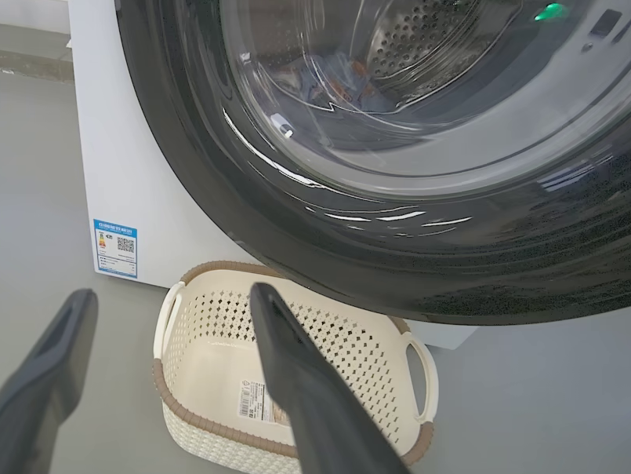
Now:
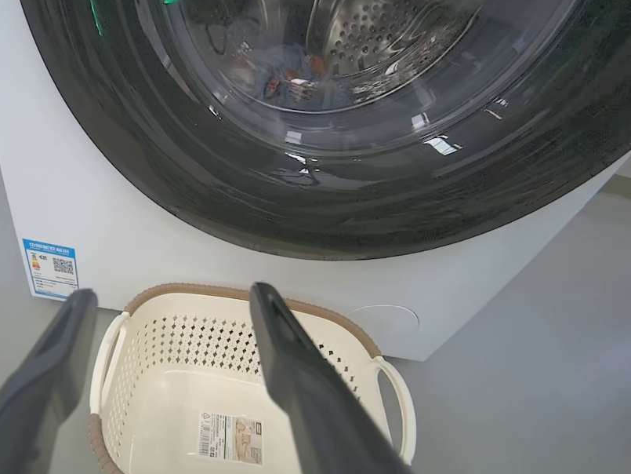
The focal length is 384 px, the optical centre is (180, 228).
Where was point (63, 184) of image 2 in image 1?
[131, 172]
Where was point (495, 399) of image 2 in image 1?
[525, 390]
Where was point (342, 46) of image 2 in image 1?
[384, 54]
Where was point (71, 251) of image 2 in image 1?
[134, 231]
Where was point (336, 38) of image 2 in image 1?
[378, 46]
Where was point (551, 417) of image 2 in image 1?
[581, 411]
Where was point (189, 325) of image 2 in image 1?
[234, 301]
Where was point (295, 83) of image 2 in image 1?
[336, 87]
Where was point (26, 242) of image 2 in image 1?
[96, 222]
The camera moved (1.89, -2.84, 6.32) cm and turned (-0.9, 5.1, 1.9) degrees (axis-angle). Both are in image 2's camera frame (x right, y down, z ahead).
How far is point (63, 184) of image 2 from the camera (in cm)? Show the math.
Same point in image 1: (131, 172)
Lens distortion: small
With the camera's turn undone = (131, 172) rotated by (0.9, -5.1, -1.9) degrees = (94, 167)
Shift in x = 94 - 63 = 31 px
Pixels from centre = 94 - 180 = -86 px
Depth = (focal length × move right - pixels from centre × move ahead) / shift = (384 × 1.89 - (-86) × 6.32) / 31 = (725.76 - (-543.52)) / 31 = 1269.28 / 31 = 40.9 cm
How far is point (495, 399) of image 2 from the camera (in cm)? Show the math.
Same point in image 1: (525, 390)
Lens distortion: too large to triangulate
Depth by eye ≈ 52.5 cm
